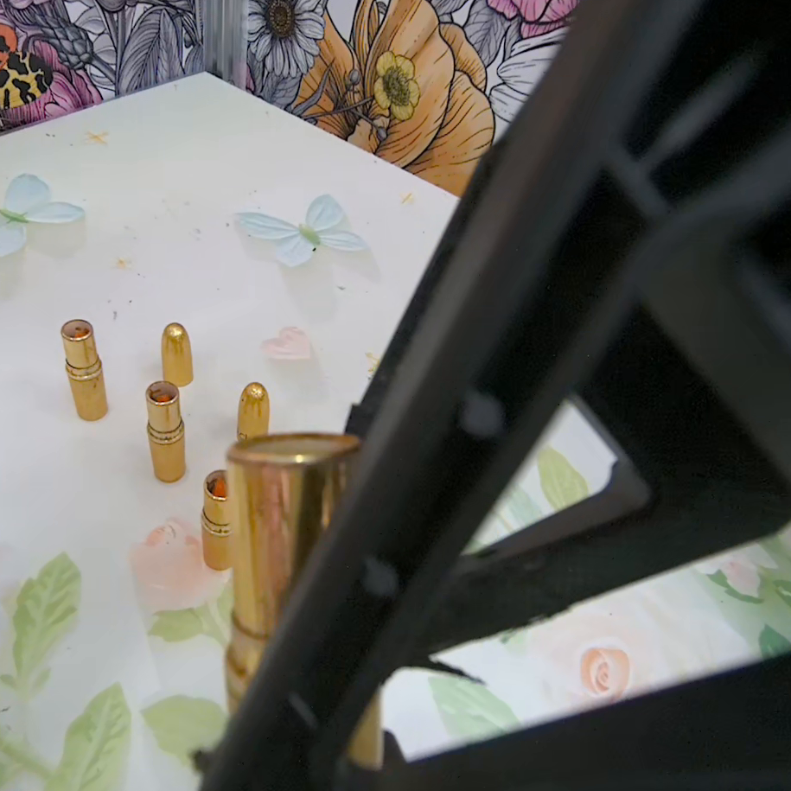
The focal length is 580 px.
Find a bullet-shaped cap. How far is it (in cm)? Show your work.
Pixel: (178, 347)
Endpoints: (173, 322), (179, 387)
Apparent size = √((179 − 173)² + (387 − 322)²) = 65 px
True size ≈ 4.0 cm
Distance from the camera = focal length × true size / apparent size = 580 × 4.0 / 65 = 35.7 cm
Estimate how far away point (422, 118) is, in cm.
64.4
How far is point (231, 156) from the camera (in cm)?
58.3
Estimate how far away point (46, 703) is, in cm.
25.6
